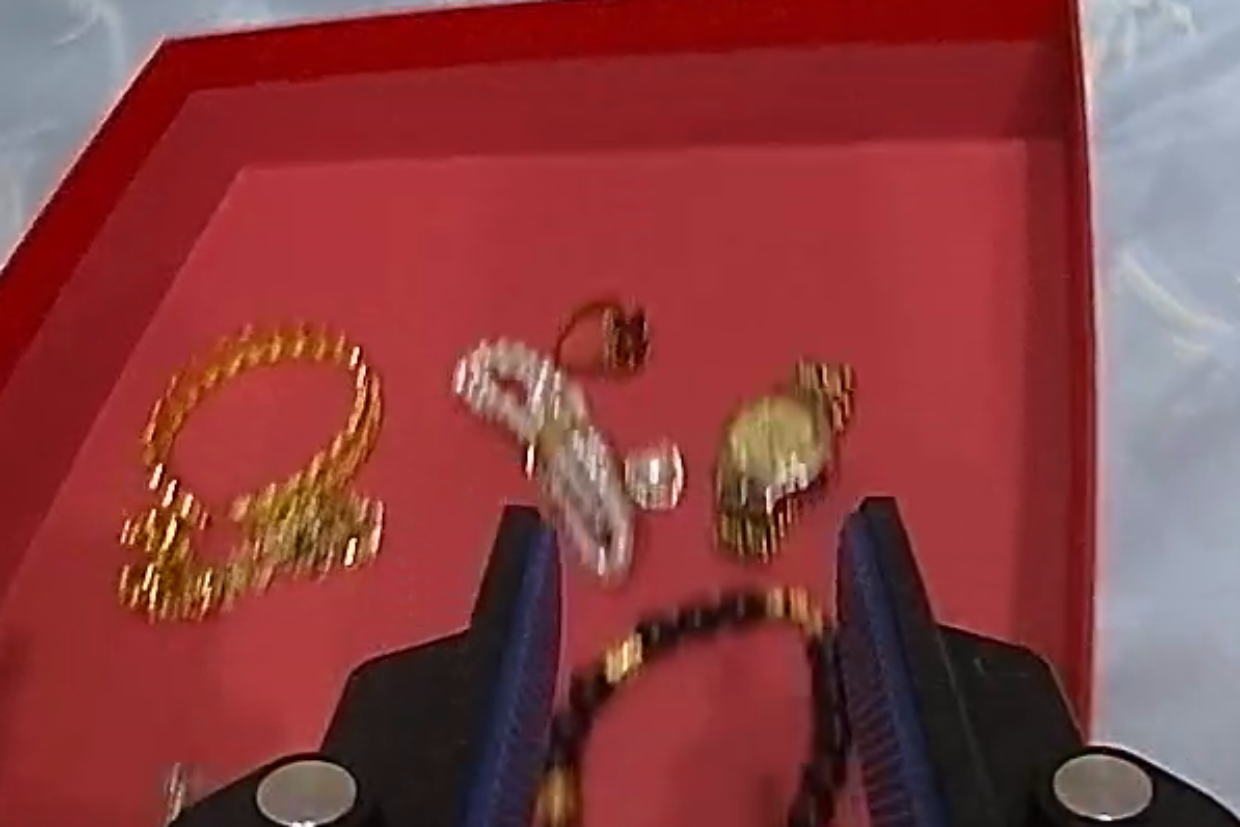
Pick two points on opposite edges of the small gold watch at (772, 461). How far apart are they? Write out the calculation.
Real size ≈ 4.1 cm
Edges: (740, 557), (807, 362)
Apparent size = sqrt((807 - 740)^2 + (557 - 362)^2) = 206 px
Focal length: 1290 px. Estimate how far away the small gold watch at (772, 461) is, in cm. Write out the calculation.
Depth = focal length * real size / apparent size = 1290 * 4.1 / 206 = 25.7 cm
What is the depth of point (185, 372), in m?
0.301
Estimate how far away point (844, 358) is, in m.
0.269
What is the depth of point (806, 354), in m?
0.272
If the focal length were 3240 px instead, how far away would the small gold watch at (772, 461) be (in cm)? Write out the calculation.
Depth = focal length * real size / apparent size = 3240 * 4.1 / 206 = 64.5 cm
